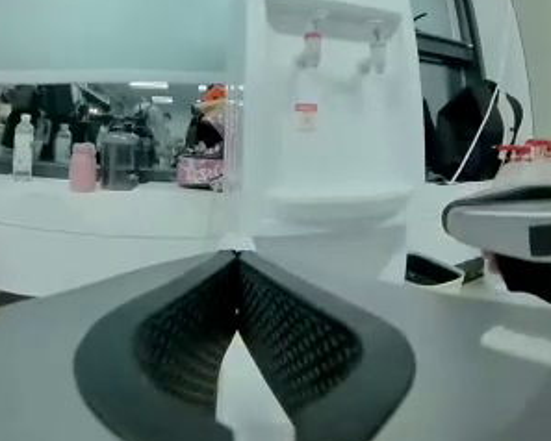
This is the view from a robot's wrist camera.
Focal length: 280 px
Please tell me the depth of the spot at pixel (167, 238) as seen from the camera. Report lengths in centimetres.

That's 68 cm.

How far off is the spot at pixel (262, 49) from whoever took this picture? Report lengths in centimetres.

The depth is 32 cm.

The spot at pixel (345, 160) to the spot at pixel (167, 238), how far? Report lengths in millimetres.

Approximately 471 mm.

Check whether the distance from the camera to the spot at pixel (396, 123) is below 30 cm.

no

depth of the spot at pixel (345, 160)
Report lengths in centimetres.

That's 42 cm.

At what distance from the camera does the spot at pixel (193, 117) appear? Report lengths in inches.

About 37 in from the camera.

